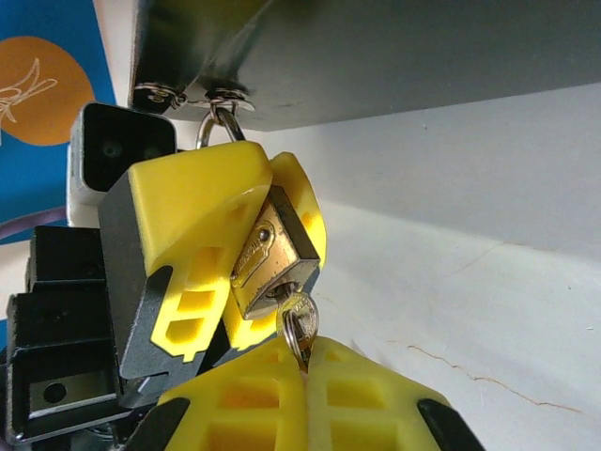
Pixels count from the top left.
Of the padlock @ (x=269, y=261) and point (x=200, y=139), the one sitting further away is point (x=200, y=139).
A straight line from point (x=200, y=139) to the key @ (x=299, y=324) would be 8.1 cm long.
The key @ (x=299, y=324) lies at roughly 8.7 cm from the camera.
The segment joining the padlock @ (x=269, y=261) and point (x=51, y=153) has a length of 66.0 cm.
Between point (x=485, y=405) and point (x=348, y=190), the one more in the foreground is point (x=485, y=405).
